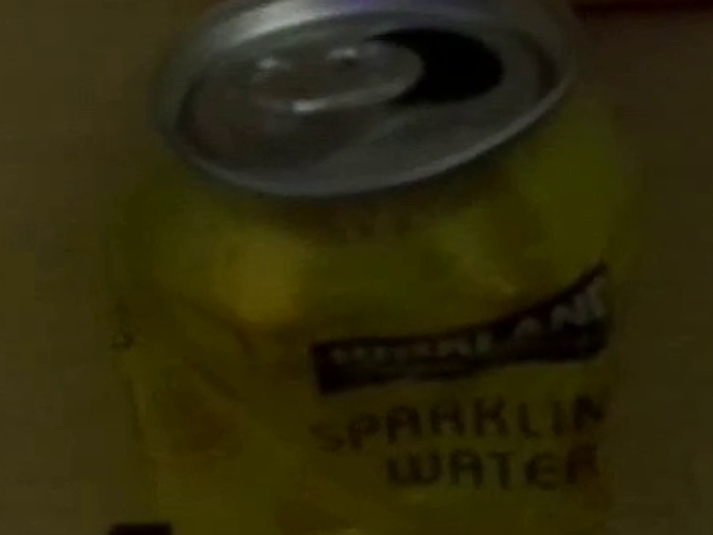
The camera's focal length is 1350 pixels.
### For this image, determine the depth of the yellow can at <373, 398>.
~16.9cm

### What depth would a depth sensor at the camera report for the spot at pixel <423, 113>?
~16.5cm

### Tell me if the spot at pixel <377, 24> is beyond 10cm from the camera. Return a boolean.
True

### If you measured straight from the yellow can at <373, 398> to the spot at pixel <190, 451> with a ruler, what would you get?
~3.1cm

### From where this photo was taken, how far away is the spot at pixel <631, 96>?
~20.6cm

### Can you tell how far the spot at pixel <346, 530> is from the camera?
~18.3cm

### the camera and the spot at pixel <190, 451> more than 31cm apart? Return a boolean.
False

### Check whether the distance from the camera to the spot at pixel <118, 11> is below 39cm. Return a boolean.
True

